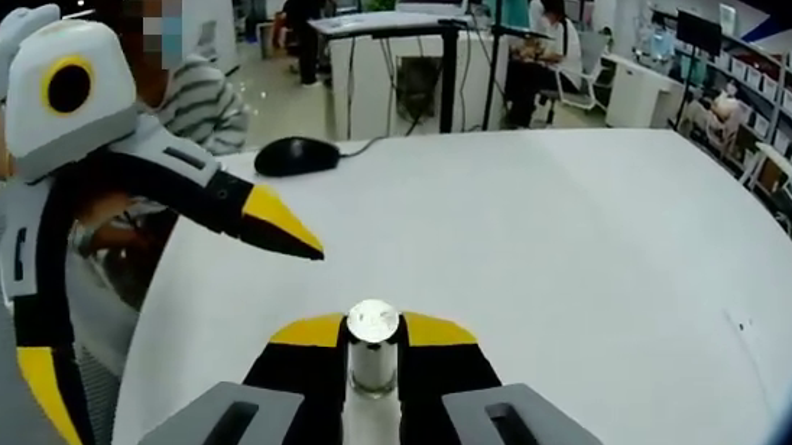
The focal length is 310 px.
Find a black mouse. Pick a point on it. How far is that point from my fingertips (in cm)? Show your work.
Where the fingertips would meet: at (374, 320), depth ≈ 12.5 cm
Black mouse: at (288, 155), depth ≈ 36.9 cm
Ahead = object depth - fingertip depth = 36.9 - 12.5 = 24.4 cm
Right of the fingertips ≈ -9.9 cm
Down from the fingertips ≈ -9.3 cm
Straight-line distance = sqrt(ahead^2 + right^2 + down^2) = sqrt(24.4^2 + (-9.9)^2 + (-9.3)^2) = 27.9 cm
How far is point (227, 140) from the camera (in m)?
0.772
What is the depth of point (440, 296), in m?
0.220
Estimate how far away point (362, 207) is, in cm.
31.7
